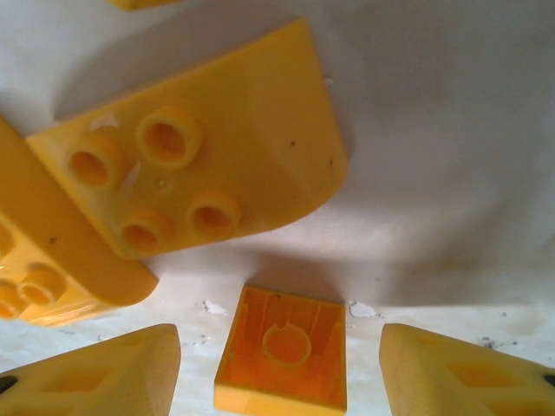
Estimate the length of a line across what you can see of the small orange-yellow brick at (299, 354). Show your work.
Physical size ≈ 3.2 cm
Edges: (224, 347), (345, 359)
Size in pixels = √((345 − 224)² + (359 − 347)²) = 122 px
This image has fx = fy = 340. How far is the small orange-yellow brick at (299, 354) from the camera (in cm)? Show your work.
Depth = focal length × physical size ÷ size in pixels = 340 × 3.2 ÷ 122 = 8.9 cm
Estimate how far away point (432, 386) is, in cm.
6.4
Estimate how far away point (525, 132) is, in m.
0.067
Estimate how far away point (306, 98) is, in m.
0.061
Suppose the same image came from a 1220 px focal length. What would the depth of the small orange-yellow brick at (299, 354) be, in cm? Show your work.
Depth = focal length × physical size ÷ size in pixels = 1220 × 3.2 ÷ 122 = 32.0 cm
